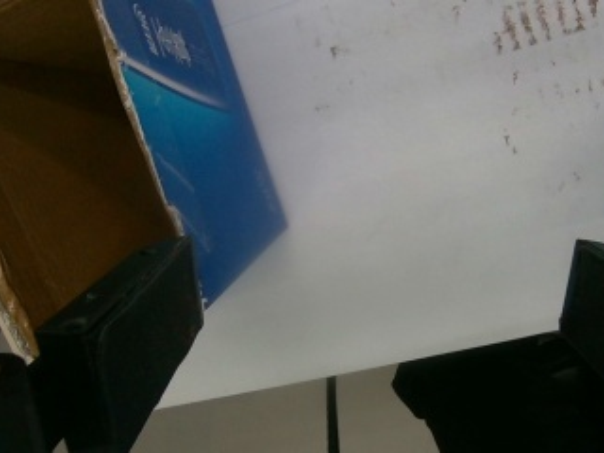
Can you tell how far pixel 63,414 is from the camera?
Answer: 6.4 centimetres.
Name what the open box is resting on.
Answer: A white surface
When you look at this picture and think about how far things are from the camera, which would you say is nearer, pixel 176,136 or the box at 80,161?
Answer: Pixel 176,136.
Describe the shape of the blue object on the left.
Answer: It is boxy, with flat sides and straight edges.
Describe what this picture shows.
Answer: An open cardboard box with a blue printed side sits on a white surface with dark reddish-brown marks, with black gripper fingers at the edges of the view.
